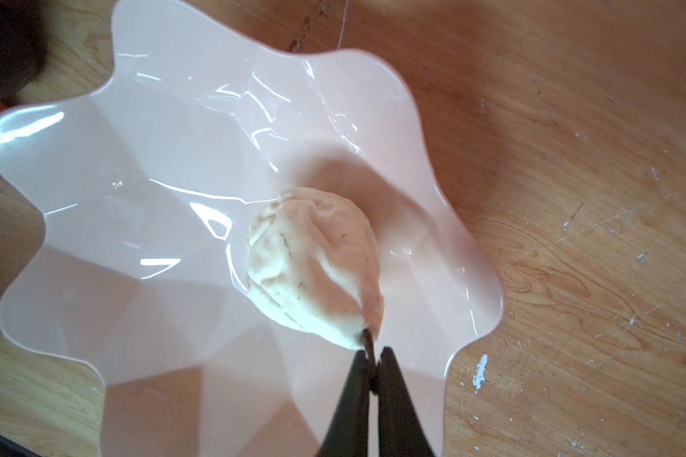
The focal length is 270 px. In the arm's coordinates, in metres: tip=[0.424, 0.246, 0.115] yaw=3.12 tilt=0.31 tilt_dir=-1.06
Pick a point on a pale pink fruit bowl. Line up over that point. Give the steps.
Pale pink fruit bowl: at (149, 165)
Going straight down, the gripper lands at: (376, 333)
Error right in the picture: about -0.140 m
Error up in the picture: about 0.060 m
Picture right, in the arm's axes = (cos(yaw), sin(yaw)) = (cos(3.12), sin(3.12)) = (-1.000, 0.022)
Picture up, in the arm's axes = (-sin(yaw), cos(yaw)) = (-0.022, -1.000)
Move = error right * picture right + error up * picture up = -0.140 * (-1.000, 0.022) + 0.060 * (-0.022, -1.000) = (0.139, -0.063) m
Target = tip + move = (0.424, 0.246) + (0.139, -0.063) = (0.563, 0.183) m
Length of the move = sqrt(0.139^2 + (-0.063)^2) = 0.153 m
Lined up before moving (within 0.02 m)? 0.153 >= 0.02, so no
